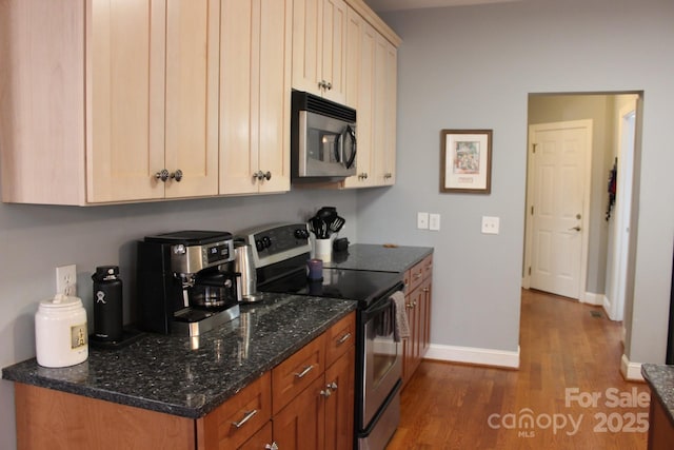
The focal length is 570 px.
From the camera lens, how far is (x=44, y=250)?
172cm

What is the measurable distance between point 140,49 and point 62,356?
0.89 meters

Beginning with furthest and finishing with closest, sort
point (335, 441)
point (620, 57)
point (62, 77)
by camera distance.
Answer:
point (620, 57) → point (335, 441) → point (62, 77)

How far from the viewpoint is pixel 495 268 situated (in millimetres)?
4266

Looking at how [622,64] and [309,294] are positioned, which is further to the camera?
[622,64]

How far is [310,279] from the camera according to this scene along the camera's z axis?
2.97 meters

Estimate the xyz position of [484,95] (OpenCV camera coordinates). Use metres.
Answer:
(1.07, -0.94, 4.16)

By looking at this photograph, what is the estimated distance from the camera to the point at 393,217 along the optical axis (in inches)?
175

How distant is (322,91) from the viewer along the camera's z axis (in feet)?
9.57

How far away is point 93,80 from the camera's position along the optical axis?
1.46 m

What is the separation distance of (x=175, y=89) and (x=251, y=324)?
88cm

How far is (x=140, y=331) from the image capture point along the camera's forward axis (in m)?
1.96

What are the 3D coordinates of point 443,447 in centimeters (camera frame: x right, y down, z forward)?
(57, 118, 304)

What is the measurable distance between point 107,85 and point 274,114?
949mm

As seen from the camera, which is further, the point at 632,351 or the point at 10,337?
the point at 632,351

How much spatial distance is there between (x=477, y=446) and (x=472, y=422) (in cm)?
29

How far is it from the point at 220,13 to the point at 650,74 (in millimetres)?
3128

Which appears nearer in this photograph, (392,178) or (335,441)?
(335,441)

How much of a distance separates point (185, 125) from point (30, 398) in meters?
0.91

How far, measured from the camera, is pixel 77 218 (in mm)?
1828

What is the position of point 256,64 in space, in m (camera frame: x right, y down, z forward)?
(-0.31, -0.62, 2.22)

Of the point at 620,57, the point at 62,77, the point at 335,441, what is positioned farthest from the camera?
the point at 620,57

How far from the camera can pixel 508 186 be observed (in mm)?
4188
